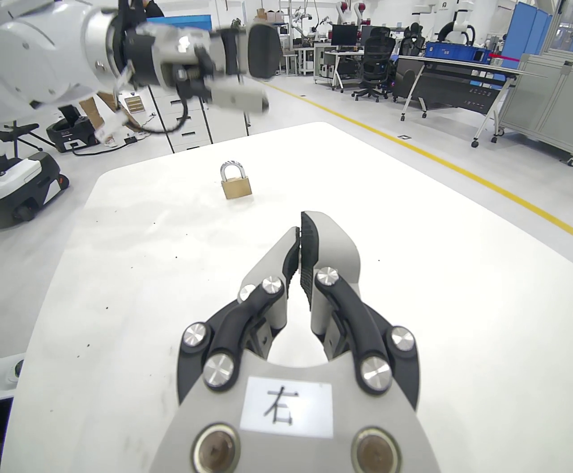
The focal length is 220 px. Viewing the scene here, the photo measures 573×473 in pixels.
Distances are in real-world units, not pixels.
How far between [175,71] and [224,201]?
7.94 inches

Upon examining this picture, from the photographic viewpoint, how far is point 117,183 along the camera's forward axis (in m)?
0.456

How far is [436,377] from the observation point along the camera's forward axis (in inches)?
6.22

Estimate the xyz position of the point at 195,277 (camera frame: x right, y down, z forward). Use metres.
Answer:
(-0.114, 0.057, 0.247)

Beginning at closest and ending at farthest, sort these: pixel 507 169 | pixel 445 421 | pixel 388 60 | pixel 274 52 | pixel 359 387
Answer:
pixel 359 387, pixel 445 421, pixel 274 52, pixel 507 169, pixel 388 60

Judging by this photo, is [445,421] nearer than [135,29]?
Yes

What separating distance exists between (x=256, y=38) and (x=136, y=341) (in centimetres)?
34.1

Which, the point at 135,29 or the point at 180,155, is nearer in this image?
the point at 135,29

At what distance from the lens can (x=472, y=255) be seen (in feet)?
0.791

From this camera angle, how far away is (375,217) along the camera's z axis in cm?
30.2

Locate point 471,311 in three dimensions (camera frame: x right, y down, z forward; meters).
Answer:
(0.167, 0.078, 0.194)

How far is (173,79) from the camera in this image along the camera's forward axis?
189mm

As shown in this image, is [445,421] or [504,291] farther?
[504,291]

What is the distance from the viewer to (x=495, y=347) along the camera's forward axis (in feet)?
0.554

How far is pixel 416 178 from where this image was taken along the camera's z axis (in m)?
0.376

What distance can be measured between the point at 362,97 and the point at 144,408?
15.694 ft

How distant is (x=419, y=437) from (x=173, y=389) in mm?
187

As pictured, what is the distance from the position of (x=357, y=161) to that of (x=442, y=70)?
315.8cm

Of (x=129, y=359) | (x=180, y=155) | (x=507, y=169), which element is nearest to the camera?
(x=129, y=359)

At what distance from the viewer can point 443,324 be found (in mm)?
188

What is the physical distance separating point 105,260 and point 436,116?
3.813 m

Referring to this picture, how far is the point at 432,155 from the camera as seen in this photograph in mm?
2051

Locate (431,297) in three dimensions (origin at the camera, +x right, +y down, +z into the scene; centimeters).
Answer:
(13.7, 6.8, 20.8)
